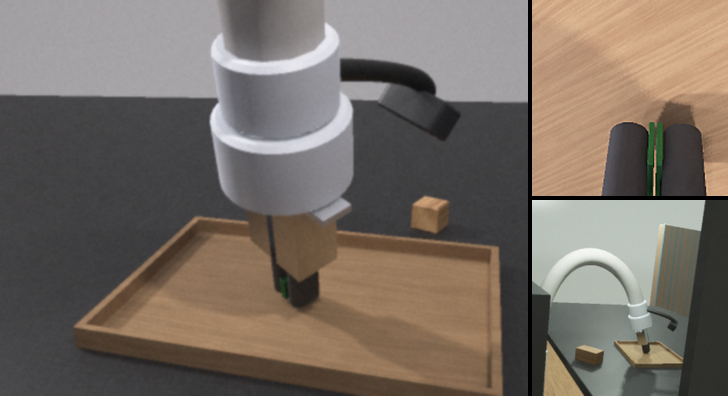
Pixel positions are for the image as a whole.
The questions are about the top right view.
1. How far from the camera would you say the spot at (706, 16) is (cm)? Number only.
12.0
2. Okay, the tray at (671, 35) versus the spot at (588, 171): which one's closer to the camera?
tray at (671, 35)
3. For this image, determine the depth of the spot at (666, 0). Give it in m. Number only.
0.121
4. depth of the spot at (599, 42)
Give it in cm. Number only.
13.5
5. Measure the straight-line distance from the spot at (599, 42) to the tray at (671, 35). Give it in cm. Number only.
2.5
